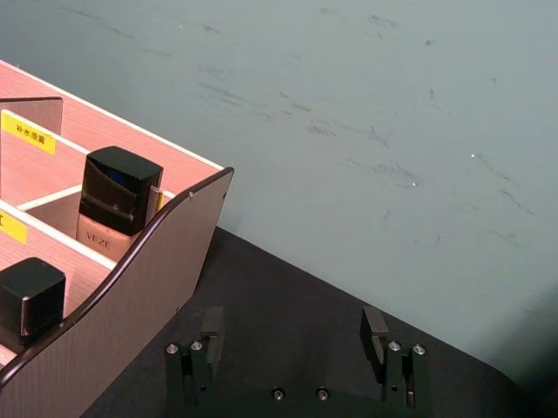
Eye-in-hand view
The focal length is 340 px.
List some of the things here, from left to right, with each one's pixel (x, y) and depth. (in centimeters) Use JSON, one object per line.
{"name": "pink wooden organizer box", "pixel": [112, 310], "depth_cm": 18.6}
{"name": "black cap cosmetic bottle", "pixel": [119, 196], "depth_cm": 19.7}

